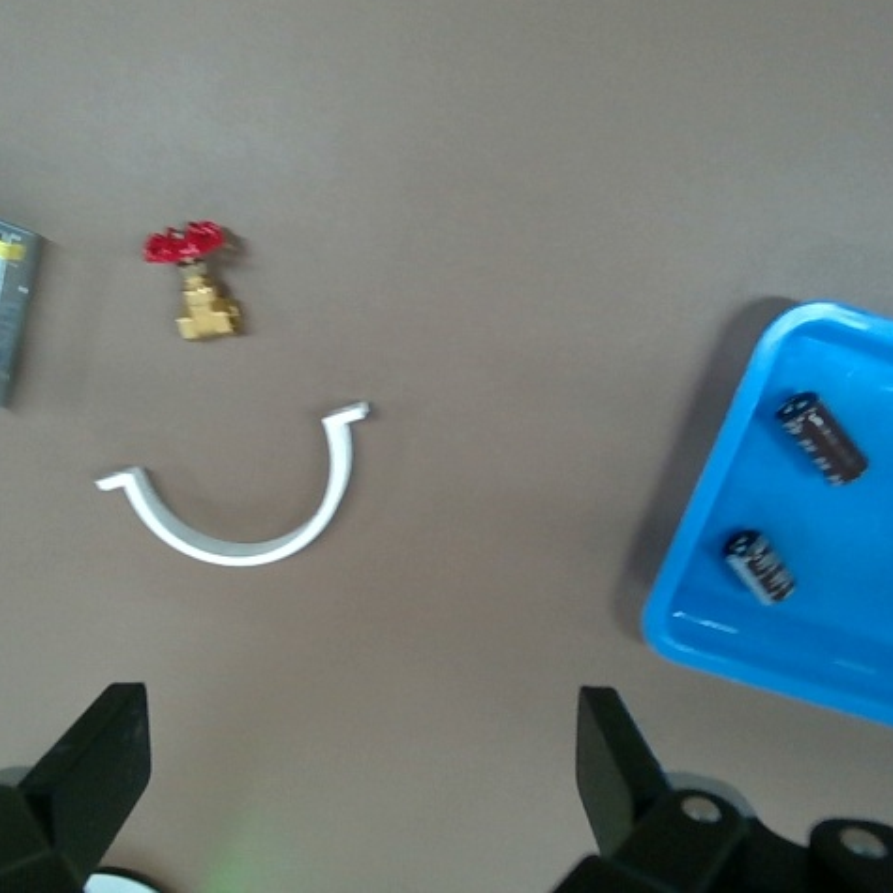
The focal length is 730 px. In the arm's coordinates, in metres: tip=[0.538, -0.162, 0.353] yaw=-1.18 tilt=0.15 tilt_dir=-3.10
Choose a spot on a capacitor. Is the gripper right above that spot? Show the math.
Capacitor: pixel (805, 418)
Going straight down, the gripper lands at: (419, 420)
Gap right in the image ≈ 0.252 m
Gap up in the image ≈ 0.004 m
Image right, in the arm's axes = (cos(yaw), sin(yaw)) = (cos(-1.18), sin(-1.18)) = (0.381, -0.925)
Image up, in the arm's axes = (-sin(yaw), cos(yaw)) = (0.925, 0.381)
Move = gap right * image right + gap up * image up = 0.252 * (0.381, -0.925) + 0.004 * (0.925, 0.381) = (0.100, -0.232) m
New position = tip + move = (0.538, -0.162) + (0.100, -0.232) = (0.638, -0.394) m
Distance to move = sqrt(0.100^2 + (-0.232)^2) = 0.253 m
Lined up (within 0.02 m)? 0.253 >= 0.02, so no
